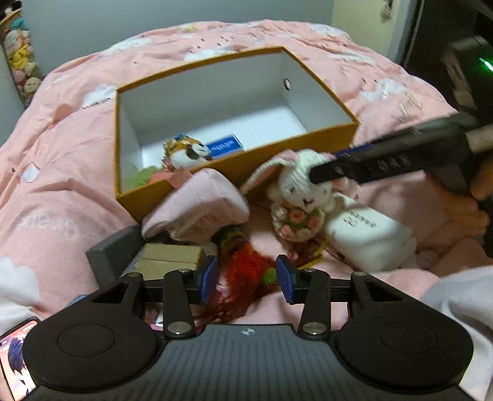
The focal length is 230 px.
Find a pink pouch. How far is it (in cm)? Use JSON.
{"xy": [197, 207], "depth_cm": 21.0}
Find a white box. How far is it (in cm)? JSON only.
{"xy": [367, 234], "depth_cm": 21.1}
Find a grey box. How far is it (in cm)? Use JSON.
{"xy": [111, 250], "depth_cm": 19.5}
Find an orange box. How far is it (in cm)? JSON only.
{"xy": [234, 160], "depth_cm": 23.0}
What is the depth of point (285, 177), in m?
0.226
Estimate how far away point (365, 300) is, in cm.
6.8
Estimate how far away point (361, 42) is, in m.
1.780
